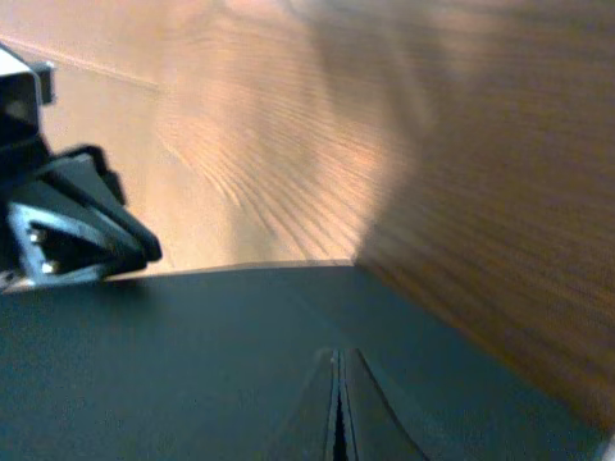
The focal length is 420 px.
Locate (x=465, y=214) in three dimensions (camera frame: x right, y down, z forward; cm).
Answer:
(9.4, -1.0, 24.1)

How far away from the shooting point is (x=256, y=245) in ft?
1.574

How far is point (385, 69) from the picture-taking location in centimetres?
30.0

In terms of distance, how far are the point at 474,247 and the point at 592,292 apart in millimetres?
67

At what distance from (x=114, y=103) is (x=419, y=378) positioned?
88.7cm

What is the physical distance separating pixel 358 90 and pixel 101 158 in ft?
0.626

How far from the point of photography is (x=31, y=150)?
0.241m

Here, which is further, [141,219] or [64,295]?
[141,219]

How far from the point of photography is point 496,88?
0.223 m

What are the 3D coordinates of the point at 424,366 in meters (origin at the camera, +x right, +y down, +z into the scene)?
(0.065, 0.076, 0.227)

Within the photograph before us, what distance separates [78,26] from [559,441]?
973mm

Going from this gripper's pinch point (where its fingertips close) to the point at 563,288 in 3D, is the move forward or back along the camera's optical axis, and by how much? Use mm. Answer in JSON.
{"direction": "forward", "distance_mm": 98}

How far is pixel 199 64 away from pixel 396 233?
51.6cm

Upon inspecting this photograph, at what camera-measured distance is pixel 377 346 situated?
0.240 meters

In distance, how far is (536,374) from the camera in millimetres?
204

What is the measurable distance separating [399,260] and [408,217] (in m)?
0.031

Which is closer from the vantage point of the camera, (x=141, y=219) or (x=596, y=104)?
(x=596, y=104)

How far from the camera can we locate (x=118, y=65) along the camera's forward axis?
0.866 meters

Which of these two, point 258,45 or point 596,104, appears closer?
point 596,104

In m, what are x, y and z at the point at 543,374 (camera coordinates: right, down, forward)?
(0.119, 0.073, 0.200)

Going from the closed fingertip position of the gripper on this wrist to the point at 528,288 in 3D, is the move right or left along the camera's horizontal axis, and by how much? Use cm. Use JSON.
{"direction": "right", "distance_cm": 10.8}

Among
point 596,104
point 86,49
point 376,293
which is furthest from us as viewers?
point 86,49

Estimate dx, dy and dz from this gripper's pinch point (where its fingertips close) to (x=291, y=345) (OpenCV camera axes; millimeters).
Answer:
(-15, 27, 130)

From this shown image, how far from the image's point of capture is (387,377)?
215 mm

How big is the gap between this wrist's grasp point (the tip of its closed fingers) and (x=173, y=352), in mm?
127

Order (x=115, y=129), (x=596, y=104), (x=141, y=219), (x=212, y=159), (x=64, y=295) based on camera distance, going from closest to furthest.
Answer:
(x=596, y=104), (x=64, y=295), (x=212, y=159), (x=115, y=129), (x=141, y=219)

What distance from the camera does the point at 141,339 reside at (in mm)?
203
